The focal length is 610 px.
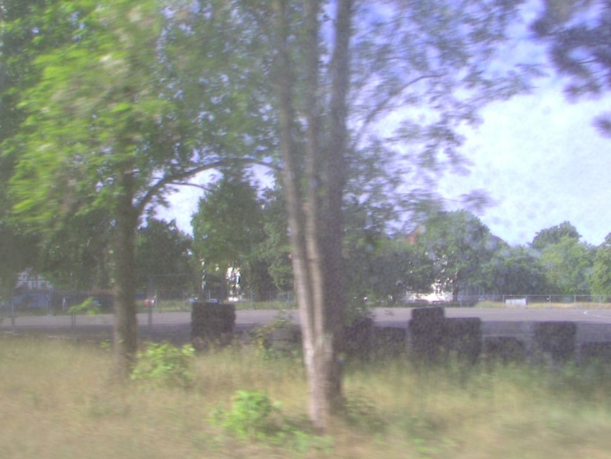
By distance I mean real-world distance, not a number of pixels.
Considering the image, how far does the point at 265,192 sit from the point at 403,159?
15.4 feet

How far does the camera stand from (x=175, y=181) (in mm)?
8667

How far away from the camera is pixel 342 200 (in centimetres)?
566

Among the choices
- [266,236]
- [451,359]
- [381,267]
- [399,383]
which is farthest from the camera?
[381,267]

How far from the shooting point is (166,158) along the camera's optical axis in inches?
314

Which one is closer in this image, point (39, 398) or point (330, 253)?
point (330, 253)

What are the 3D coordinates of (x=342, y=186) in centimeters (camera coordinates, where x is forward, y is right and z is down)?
(568, 34, -37)

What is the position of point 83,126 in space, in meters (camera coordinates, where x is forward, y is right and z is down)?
(3.41, -1.19, -0.53)

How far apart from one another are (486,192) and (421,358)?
4274 mm

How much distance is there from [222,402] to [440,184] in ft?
11.8

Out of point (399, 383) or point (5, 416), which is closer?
point (5, 416)

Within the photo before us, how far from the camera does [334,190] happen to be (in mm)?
5663

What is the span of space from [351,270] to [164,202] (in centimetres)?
380

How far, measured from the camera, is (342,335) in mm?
5467

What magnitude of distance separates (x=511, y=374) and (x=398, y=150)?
11.5 ft

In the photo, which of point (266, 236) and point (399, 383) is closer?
point (399, 383)

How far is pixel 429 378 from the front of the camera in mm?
7156

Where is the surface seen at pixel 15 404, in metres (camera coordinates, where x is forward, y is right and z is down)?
(6.85, -3.26, 1.89)

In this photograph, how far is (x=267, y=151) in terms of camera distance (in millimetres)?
6017

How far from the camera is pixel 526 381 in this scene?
319 inches

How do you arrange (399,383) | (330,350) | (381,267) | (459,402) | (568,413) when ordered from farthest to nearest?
(381,267)
(399,383)
(459,402)
(568,413)
(330,350)

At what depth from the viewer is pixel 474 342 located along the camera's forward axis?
9.63m

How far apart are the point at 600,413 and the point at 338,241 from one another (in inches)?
123
